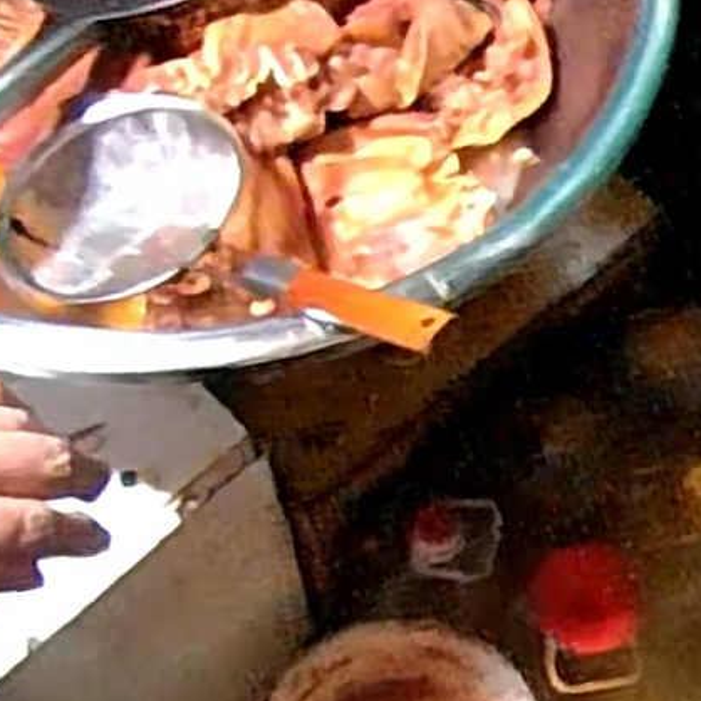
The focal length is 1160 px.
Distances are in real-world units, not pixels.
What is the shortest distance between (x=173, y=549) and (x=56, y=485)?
503 mm

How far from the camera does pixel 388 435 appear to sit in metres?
1.04

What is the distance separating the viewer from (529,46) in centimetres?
92.8

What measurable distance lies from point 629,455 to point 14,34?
0.73 meters

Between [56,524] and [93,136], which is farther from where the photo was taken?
[93,136]

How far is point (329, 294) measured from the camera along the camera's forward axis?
66.2cm

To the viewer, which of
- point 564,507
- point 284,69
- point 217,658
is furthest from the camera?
point 564,507

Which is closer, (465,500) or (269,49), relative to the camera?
(269,49)

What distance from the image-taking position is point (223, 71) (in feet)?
2.89

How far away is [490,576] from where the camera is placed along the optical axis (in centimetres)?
119.7

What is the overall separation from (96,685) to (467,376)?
0.38 metres

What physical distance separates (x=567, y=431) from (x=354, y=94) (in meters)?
0.49

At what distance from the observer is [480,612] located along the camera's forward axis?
3.938 feet

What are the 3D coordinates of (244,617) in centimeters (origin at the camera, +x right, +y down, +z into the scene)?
(-8.8, 22.6, 103.9)

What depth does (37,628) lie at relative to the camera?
2.817ft

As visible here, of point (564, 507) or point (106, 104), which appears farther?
point (564, 507)

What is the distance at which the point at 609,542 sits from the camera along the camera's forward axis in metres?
1.16

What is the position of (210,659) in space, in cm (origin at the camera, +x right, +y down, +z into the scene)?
(-11.5, 25.8, 103.5)

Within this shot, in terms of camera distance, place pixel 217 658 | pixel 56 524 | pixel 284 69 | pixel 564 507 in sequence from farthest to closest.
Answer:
pixel 564 507 > pixel 217 658 > pixel 284 69 > pixel 56 524

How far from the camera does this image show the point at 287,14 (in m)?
0.92

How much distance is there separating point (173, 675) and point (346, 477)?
211mm

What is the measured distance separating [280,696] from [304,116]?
0.62m

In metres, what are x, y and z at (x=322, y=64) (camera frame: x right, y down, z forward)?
(-0.022, -0.219, 0.878)
